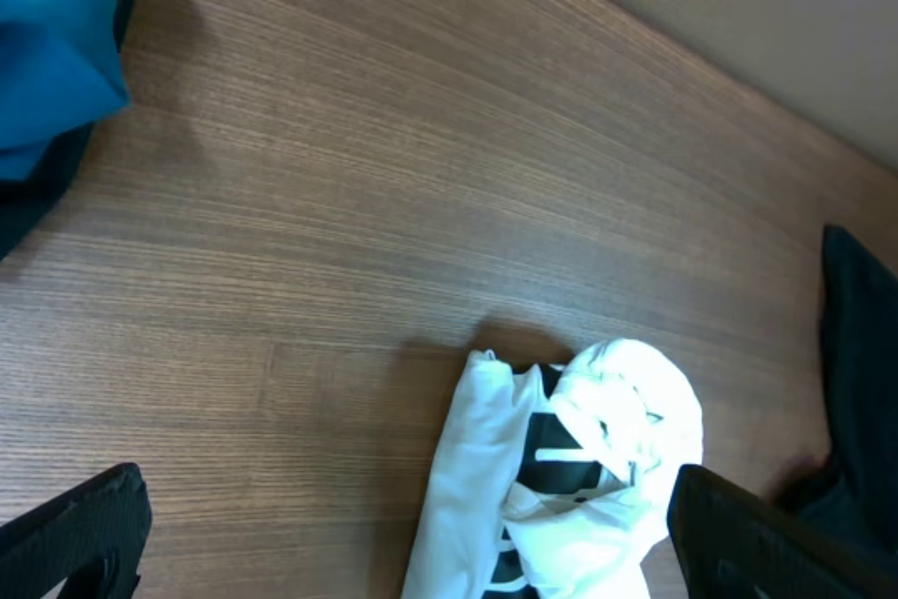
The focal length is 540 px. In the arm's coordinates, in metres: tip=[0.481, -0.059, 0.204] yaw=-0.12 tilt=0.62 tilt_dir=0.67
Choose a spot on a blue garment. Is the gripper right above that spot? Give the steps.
Blue garment: at (0, 67)
Going straight down, the gripper lands at: (228, 351)
Gap right in the image ≈ -0.079 m
Gap up in the image ≈ 0.099 m
Image right, in the arm's axes = (cos(yaw), sin(yaw)) = (cos(-0.12), sin(-0.12)) = (0.993, -0.120)
Image up, in the arm's axes = (-sin(yaw), cos(yaw)) = (0.120, 0.993)
Move = gap right × image right + gap up × image up = -0.079 × (0.993, -0.120) + 0.099 × (0.120, 0.993) = (-0.067, 0.108) m
Target = tip + move = (0.481, -0.059) + (-0.067, 0.108) = (0.414, 0.049) m
Distance to move = √((-0.067)² + 0.108²) = 0.127 m
Lined up (within 0.02 m)? 0.127 ≥ 0.02, so no
